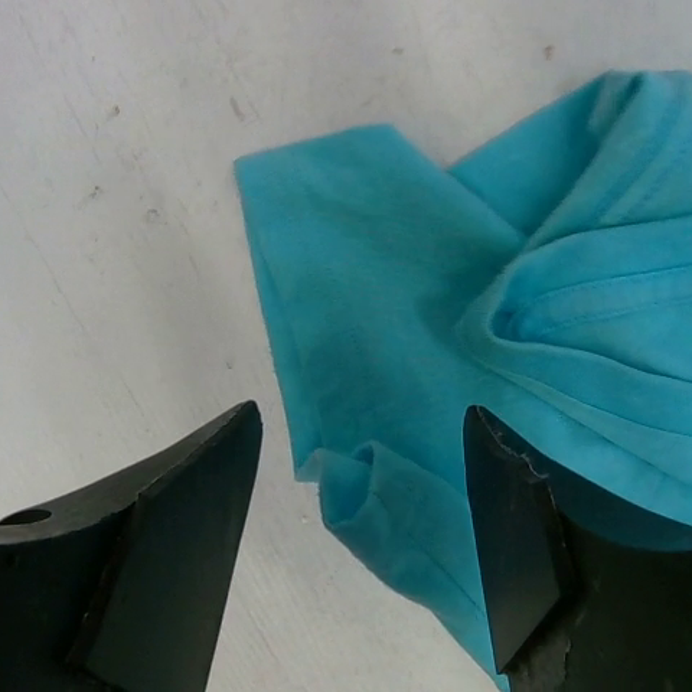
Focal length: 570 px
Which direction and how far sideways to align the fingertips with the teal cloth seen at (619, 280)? 66 mm to the right
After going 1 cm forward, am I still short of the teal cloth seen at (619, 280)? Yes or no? yes
